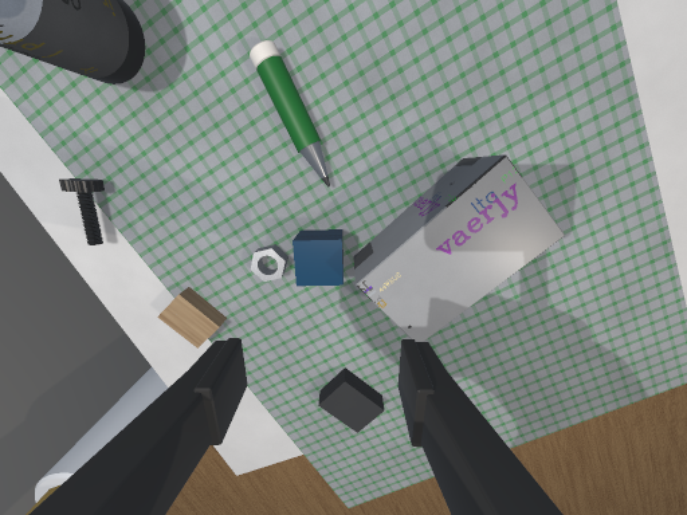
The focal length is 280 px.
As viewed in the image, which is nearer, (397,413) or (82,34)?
(82,34)

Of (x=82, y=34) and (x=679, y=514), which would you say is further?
(x=679, y=514)

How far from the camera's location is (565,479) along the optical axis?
1158mm

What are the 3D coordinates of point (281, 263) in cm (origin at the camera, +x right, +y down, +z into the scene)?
(-5.0, 0.5, 22.3)

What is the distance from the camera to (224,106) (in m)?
0.201

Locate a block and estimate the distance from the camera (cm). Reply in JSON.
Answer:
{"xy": [318, 258], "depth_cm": 19.9}

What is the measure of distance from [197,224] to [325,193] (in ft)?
0.353

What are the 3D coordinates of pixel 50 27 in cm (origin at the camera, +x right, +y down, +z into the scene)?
(-14.3, -11.2, 13.6)

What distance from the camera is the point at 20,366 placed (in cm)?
41.3

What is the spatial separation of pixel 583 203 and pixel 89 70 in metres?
0.355

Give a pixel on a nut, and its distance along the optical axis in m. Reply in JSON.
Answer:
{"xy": [263, 268], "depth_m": 0.232}

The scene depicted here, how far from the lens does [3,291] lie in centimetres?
42.7

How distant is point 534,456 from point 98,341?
1.512 metres

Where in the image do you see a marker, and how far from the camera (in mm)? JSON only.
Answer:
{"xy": [289, 105], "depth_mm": 183}

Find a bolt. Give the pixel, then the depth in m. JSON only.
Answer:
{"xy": [86, 204], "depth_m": 0.209}

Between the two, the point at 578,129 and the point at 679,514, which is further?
the point at 679,514

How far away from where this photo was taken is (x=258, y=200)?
22.1 centimetres

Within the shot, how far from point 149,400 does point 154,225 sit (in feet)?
0.996

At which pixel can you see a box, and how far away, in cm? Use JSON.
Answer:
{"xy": [455, 246], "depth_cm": 16.7}

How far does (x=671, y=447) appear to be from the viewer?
1096 mm

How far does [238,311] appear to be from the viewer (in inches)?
9.91

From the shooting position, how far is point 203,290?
0.246 m
